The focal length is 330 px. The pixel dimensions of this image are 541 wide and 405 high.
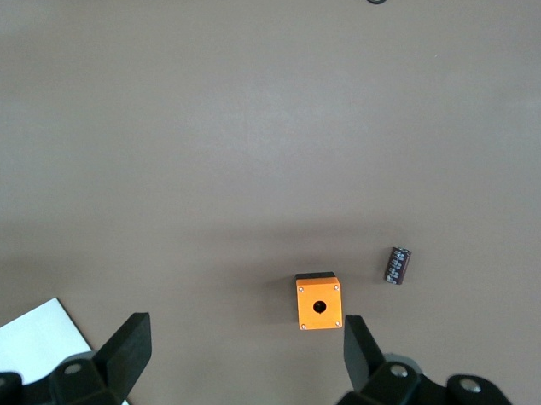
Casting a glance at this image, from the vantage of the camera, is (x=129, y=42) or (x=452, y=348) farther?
(x=452, y=348)

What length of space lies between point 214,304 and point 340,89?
450 millimetres

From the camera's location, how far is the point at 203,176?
591mm

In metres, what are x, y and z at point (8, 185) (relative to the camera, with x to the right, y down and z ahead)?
(-0.480, -0.031, 0.603)

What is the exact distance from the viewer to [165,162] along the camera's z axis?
1.938 feet

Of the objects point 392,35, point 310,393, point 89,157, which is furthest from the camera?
point 310,393

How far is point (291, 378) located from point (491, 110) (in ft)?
2.00

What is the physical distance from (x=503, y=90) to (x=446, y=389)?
62.7 centimetres

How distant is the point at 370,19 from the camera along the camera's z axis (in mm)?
553

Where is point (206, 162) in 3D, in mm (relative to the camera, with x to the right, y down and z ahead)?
(-114, -71, 589)

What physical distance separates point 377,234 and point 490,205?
206 millimetres

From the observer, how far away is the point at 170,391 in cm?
64.1

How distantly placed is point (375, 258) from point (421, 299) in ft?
0.39

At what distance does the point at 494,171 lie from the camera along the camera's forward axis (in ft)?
1.89

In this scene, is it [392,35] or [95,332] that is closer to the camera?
[392,35]

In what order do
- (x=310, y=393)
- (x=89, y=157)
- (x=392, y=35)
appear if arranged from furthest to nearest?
(x=310, y=393) → (x=89, y=157) → (x=392, y=35)

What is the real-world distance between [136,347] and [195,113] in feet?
1.64

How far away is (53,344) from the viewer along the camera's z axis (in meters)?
0.56

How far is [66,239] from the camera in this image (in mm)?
612

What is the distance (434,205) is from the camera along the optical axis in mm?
585

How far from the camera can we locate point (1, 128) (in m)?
0.59

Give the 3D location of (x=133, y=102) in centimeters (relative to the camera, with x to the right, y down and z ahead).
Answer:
(-24.1, -17.6, 58.1)

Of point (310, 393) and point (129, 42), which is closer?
point (129, 42)
